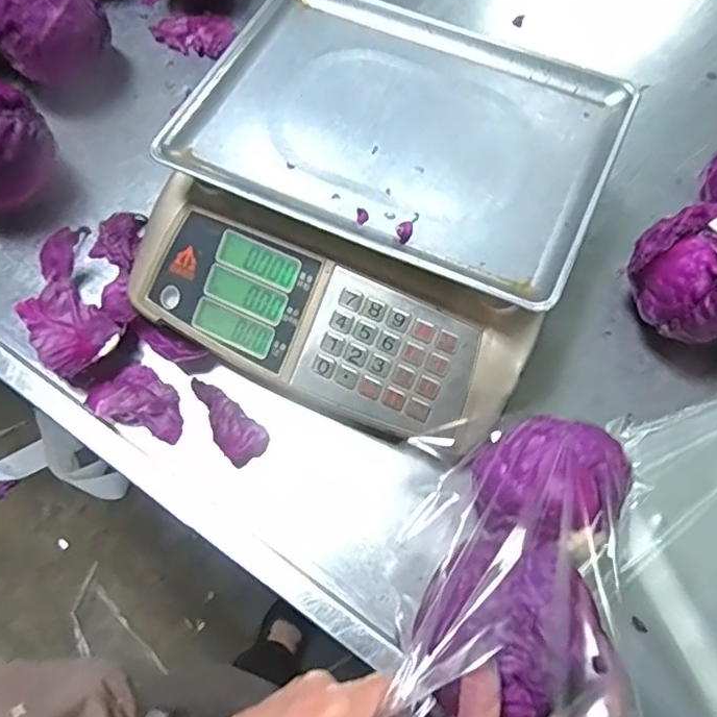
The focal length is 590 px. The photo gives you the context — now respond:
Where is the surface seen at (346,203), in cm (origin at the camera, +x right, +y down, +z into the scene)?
(-0.9, -12.1, 46.4)

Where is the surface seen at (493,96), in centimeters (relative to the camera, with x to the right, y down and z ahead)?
(11.5, -22.3, 50.1)

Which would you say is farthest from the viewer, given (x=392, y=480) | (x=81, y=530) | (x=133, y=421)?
(x=81, y=530)

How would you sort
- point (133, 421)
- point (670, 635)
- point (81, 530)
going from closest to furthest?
point (670, 635) → point (133, 421) → point (81, 530)

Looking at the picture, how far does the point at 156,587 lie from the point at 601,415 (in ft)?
3.38

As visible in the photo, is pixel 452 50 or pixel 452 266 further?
pixel 452 50

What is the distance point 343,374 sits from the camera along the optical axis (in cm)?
48.0

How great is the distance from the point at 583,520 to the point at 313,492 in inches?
8.63

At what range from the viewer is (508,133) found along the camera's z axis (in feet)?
1.60

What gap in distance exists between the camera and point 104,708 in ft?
0.88

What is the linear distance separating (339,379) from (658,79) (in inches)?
19.83

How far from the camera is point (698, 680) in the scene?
1.383 feet

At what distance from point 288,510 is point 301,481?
2.8cm

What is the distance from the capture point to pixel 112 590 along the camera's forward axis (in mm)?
1220

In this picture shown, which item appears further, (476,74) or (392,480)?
(392,480)

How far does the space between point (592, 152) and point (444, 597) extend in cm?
35.0

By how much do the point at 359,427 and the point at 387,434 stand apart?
25 millimetres

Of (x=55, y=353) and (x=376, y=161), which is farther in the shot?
(x=55, y=353)

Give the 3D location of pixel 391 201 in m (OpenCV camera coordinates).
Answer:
(0.026, -0.124, 0.466)

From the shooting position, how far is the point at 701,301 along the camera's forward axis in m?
0.45

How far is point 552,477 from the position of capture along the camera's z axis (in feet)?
1.25

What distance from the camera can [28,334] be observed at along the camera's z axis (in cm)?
54.3

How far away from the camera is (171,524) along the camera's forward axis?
1247mm
